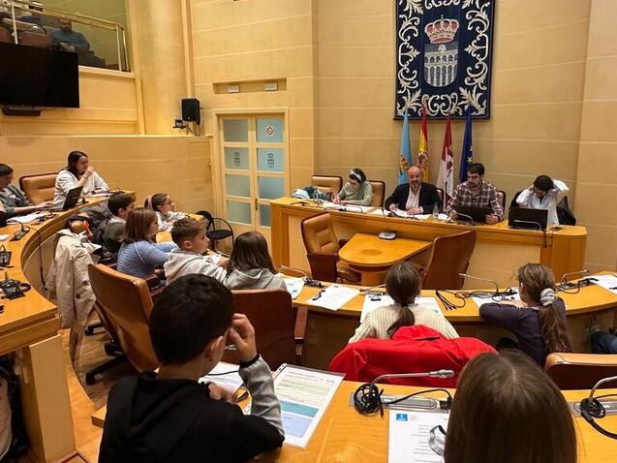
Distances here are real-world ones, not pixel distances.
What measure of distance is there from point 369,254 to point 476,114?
2810mm

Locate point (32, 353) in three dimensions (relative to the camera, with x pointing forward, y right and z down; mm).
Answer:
(2255, -1356, 583)

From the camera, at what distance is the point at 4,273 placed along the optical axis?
2.83 metres

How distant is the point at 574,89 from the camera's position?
418 centimetres

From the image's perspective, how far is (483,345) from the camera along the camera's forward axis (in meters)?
1.59

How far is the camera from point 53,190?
5.60 metres

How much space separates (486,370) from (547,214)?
3242 mm

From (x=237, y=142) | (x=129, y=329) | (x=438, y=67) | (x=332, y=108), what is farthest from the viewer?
(x=237, y=142)

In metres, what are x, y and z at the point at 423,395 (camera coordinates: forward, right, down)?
(1.48, 0.44, 0.60)

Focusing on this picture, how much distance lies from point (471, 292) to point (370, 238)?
167cm

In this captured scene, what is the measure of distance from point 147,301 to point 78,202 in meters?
3.19

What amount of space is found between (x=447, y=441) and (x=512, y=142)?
5.02m

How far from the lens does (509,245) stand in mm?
3563

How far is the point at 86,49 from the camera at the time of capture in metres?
7.13

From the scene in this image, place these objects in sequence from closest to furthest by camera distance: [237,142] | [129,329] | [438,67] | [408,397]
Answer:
[408,397]
[129,329]
[438,67]
[237,142]

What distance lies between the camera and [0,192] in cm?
491

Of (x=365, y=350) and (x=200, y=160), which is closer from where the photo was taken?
(x=365, y=350)

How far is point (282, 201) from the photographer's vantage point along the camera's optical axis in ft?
17.2

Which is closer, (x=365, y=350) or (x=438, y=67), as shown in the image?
(x=365, y=350)

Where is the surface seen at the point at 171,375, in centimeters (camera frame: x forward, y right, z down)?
(124, -37, 40)

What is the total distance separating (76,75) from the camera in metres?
6.47

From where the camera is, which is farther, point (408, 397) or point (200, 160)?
point (200, 160)

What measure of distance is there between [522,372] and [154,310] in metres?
0.96
